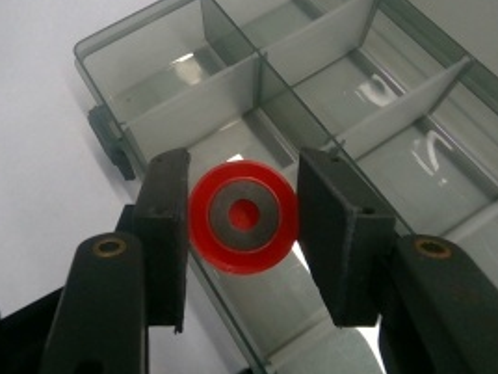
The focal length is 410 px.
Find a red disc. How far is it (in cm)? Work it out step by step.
Position in the image: (236, 261)
Opposite edges: (243, 160), (243, 272)
Span in the image = 272 - 160 = 112 px
True span ≈ 2.4 cm
Distance = focal length × true span / span in the image = 410 × 2.4 / 112 = 8.8 cm
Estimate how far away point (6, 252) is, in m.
0.18
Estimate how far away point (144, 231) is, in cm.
7.1
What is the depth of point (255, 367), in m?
0.12
